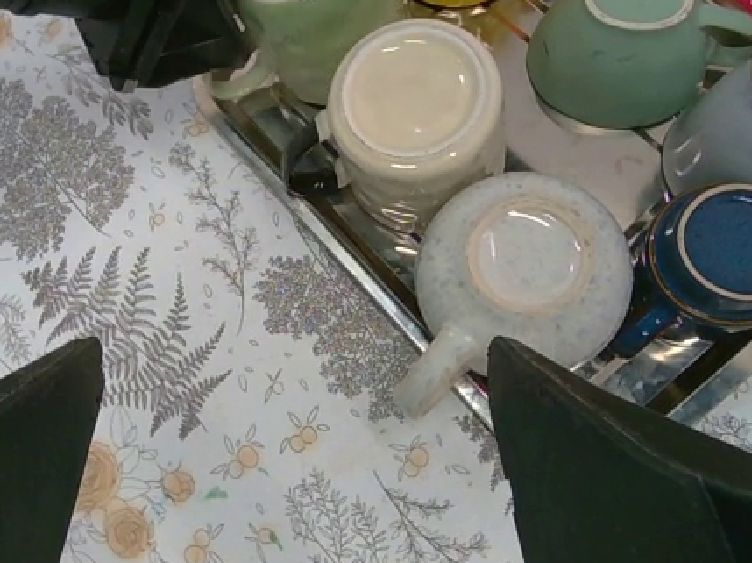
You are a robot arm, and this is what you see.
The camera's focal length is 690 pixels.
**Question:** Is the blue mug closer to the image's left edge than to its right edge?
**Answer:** no

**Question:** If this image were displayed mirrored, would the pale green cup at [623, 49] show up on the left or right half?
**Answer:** left

